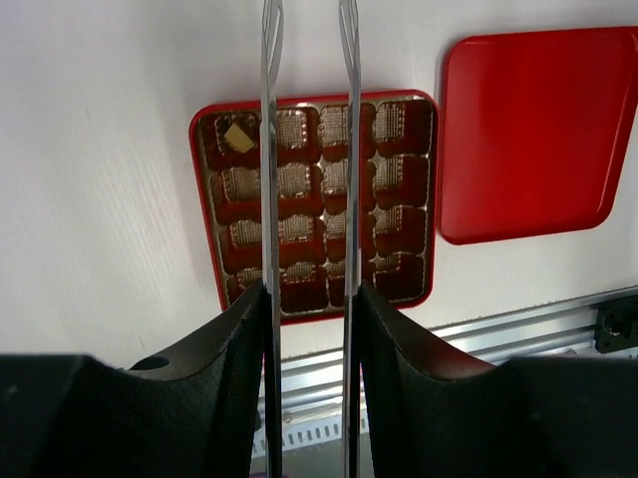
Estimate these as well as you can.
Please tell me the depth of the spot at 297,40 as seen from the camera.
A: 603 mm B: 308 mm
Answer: B
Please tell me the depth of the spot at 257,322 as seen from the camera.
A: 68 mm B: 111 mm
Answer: B
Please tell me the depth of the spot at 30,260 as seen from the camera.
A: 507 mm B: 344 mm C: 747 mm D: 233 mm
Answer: B
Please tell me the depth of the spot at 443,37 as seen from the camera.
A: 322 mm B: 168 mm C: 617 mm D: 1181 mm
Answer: A
